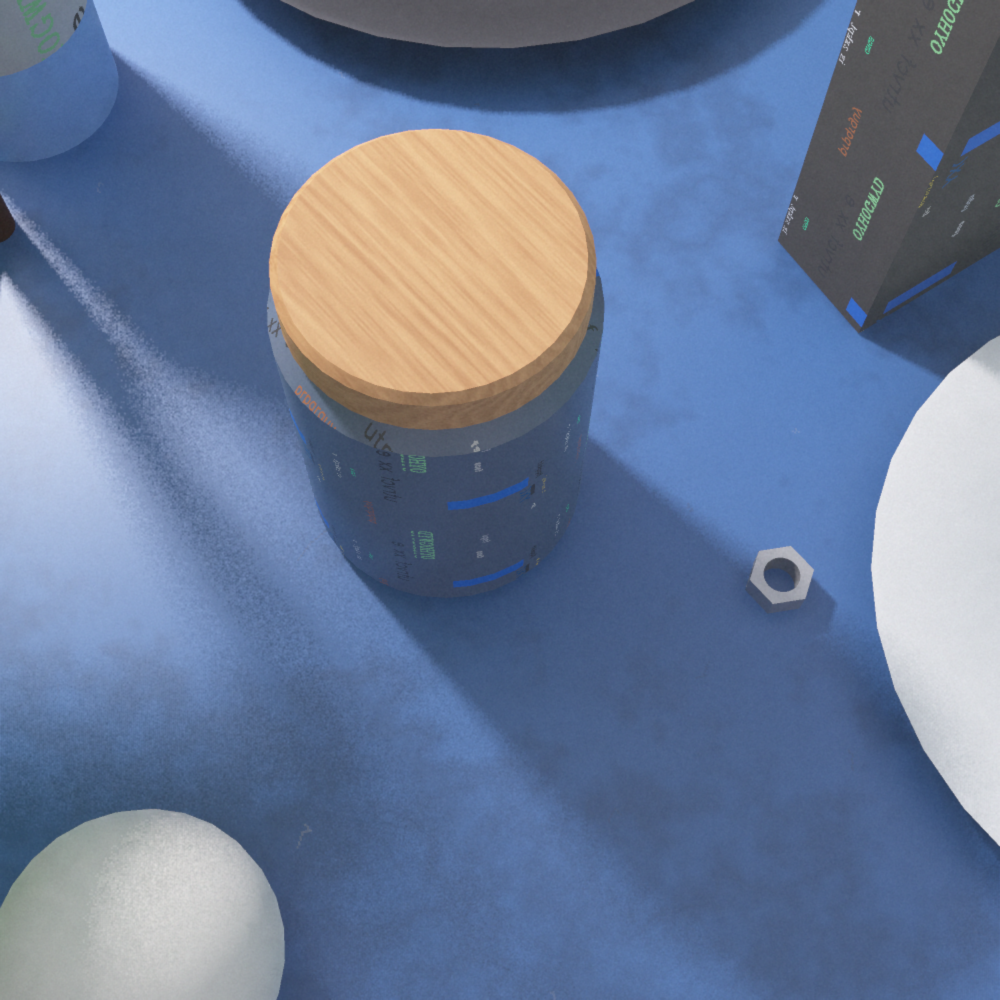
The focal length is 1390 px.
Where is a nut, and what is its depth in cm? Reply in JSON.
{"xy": [787, 564], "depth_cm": 39.4}
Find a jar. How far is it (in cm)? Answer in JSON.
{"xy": [438, 355], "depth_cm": 29.2}
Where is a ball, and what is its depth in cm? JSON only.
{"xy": [141, 916], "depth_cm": 29.6}
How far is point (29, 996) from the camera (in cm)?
29.4
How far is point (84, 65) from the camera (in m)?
0.438
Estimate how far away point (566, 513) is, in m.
0.382
